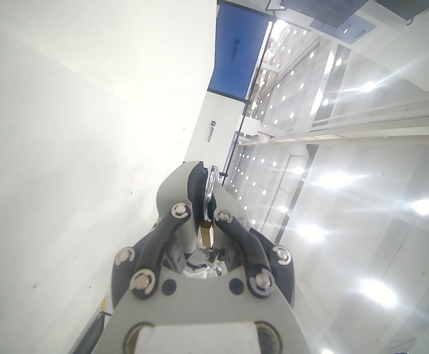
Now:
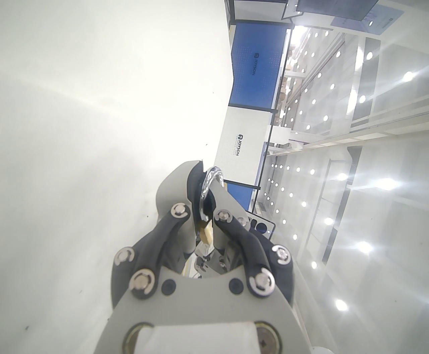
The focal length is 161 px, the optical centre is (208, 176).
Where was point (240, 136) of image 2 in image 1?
[213, 122]
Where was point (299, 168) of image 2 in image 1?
[264, 159]
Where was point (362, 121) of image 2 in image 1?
[322, 122]
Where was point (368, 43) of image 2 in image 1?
[340, 50]
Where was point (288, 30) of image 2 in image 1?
[270, 22]
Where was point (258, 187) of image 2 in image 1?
[225, 174]
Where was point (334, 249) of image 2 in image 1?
[285, 234]
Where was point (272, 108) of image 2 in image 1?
[246, 98]
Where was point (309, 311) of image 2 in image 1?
hidden
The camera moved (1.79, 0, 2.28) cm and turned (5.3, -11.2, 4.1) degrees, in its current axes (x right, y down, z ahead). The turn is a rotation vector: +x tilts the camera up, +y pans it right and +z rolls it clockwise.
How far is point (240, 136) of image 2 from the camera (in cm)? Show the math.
In image 1: (213, 122)
Lens distortion: small
Corrected for the turn = (213, 122) rotated by (-5.3, 11.2, -4.1) degrees = (241, 136)
Parallax in x = 241 - 240 = 1 px, too small to triangulate
Depth ≈ 294.7 cm
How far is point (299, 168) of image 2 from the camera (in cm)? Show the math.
In image 1: (264, 159)
Lens distortion: small
Corrected for the turn = (264, 159) rotated by (-5.3, 11.2, -4.1) degrees = (301, 168)
Parallax in x = 301 - 299 = 2 px, too small to triangulate
Depth ≈ 588.5 cm
